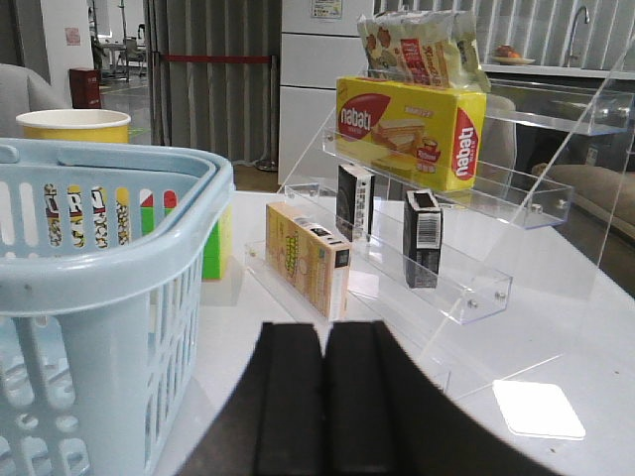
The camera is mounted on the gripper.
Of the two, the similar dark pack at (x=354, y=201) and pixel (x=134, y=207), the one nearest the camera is pixel (x=134, y=207).
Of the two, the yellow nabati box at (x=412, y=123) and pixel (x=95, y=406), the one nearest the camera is pixel (x=95, y=406).
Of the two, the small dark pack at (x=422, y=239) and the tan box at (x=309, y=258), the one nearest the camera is the small dark pack.
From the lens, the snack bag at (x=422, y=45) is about 20 inches away.
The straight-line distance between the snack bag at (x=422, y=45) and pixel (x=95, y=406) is 17 inches.
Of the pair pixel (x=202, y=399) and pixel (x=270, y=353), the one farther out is pixel (x=202, y=399).
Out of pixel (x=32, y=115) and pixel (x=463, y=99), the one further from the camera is pixel (x=32, y=115).
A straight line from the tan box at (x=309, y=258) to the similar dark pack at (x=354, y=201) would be 3 inches long.
